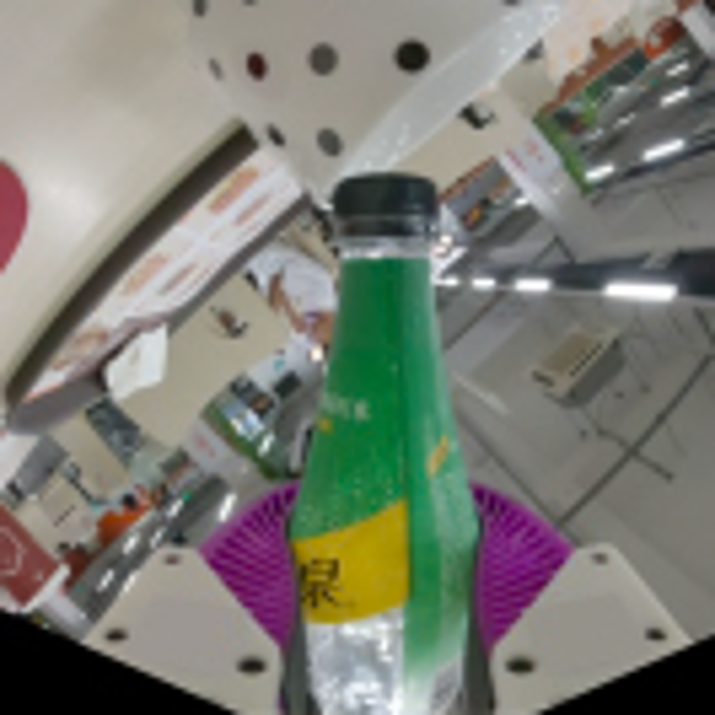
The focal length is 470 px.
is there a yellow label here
yep
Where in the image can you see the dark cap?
(384, 206)
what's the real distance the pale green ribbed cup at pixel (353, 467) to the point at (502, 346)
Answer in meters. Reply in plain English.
I'd need a view that shows the pale green ribbed cup, and this one doesn't.
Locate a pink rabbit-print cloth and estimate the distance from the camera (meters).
There isn't a pink rabbit-print cloth in this view.
